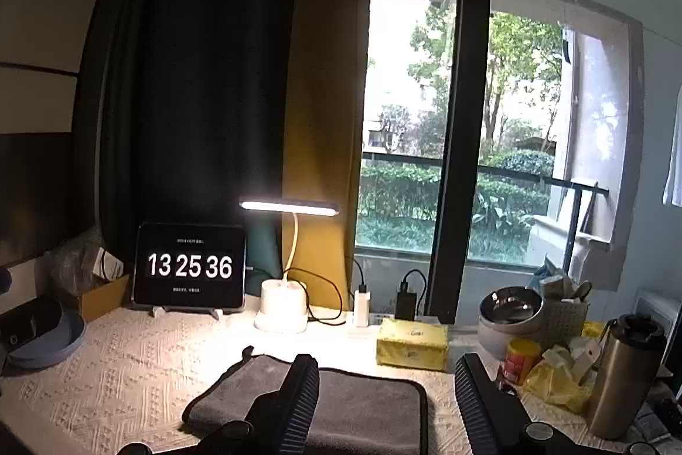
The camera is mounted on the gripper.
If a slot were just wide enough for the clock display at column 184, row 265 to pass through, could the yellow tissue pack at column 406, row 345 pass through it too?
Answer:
yes
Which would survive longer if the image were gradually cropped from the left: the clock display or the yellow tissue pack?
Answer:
the yellow tissue pack
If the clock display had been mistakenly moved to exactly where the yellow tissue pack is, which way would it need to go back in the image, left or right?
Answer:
left
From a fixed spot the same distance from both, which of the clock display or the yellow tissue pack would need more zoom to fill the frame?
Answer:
the yellow tissue pack
